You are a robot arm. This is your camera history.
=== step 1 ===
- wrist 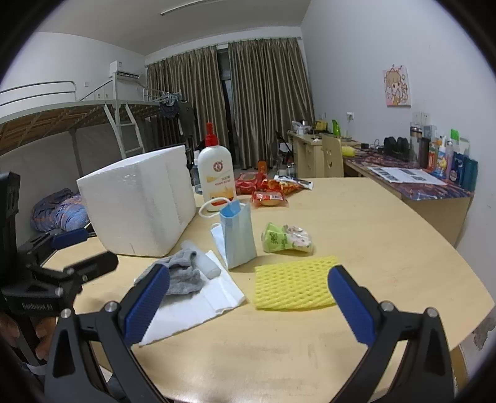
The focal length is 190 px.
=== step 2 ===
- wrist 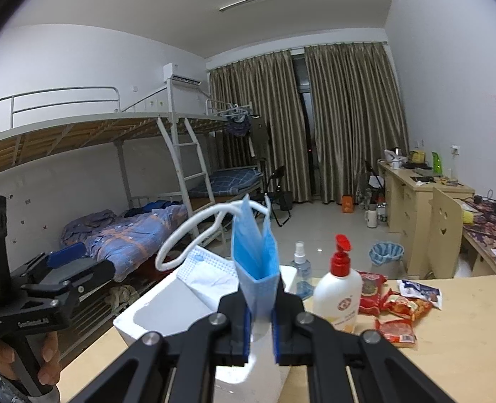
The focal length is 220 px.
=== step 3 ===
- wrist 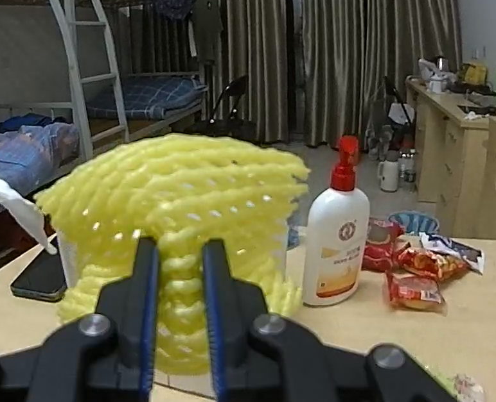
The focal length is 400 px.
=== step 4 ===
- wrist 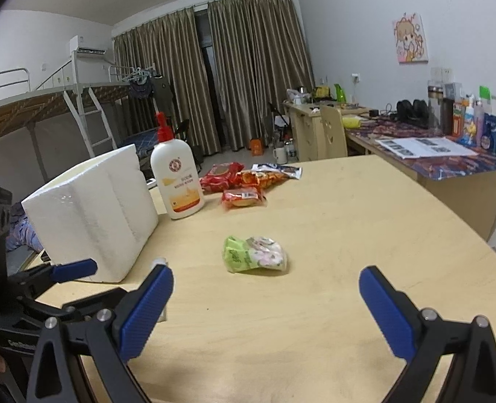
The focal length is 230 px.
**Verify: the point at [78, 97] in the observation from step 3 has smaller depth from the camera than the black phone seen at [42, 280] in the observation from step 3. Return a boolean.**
False

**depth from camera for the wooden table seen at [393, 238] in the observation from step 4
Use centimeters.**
25.6

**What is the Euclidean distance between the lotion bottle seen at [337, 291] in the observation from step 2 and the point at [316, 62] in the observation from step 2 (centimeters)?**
376.3

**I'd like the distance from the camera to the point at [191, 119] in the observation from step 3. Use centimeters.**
367.7

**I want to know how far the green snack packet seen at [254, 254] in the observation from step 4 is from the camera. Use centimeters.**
24.2

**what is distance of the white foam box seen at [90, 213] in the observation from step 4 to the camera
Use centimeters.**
23.2

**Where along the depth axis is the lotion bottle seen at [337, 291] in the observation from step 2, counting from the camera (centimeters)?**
25.1

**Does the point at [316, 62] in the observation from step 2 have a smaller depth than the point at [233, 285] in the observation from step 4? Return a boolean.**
False

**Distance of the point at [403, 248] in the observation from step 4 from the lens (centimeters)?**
23.4

